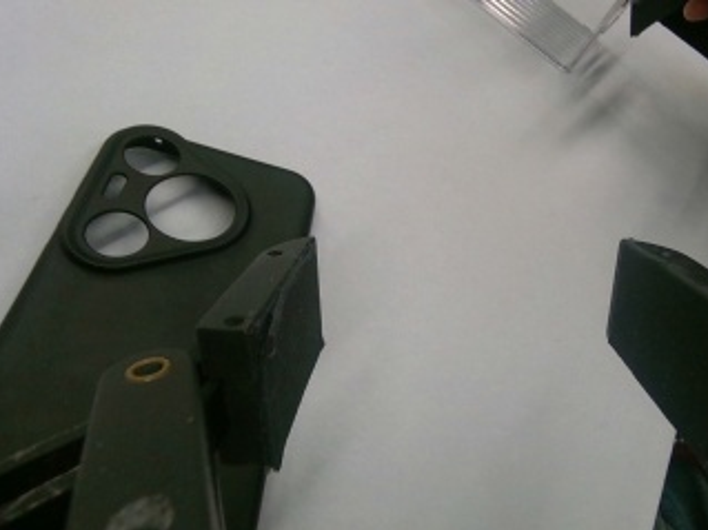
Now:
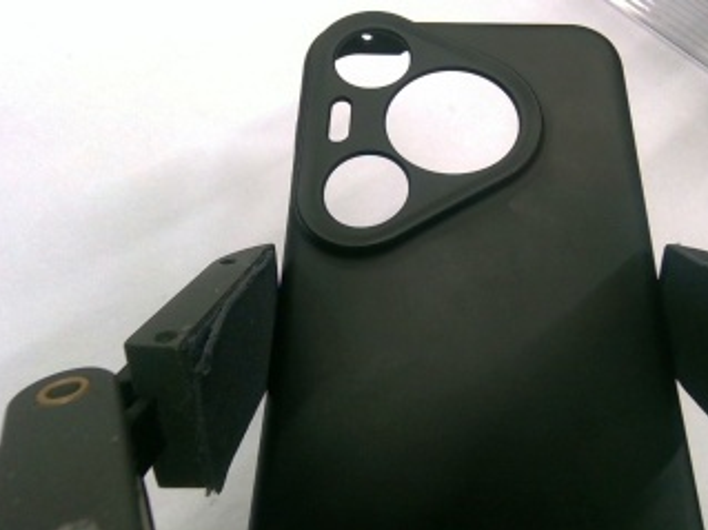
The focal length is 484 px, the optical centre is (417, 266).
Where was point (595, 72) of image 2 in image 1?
moved
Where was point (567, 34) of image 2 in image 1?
moved
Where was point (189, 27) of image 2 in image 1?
out of view
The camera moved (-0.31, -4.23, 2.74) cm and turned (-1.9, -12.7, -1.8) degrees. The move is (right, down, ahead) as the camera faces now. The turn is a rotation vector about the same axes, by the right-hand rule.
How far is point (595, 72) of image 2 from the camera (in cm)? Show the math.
In image 1: it moved, so can't triangulate
Estimated depth ≈ 10.4 cm
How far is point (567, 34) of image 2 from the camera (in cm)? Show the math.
In image 1: it moved, so can't triangulate
Estimated depth ≈ 10.7 cm
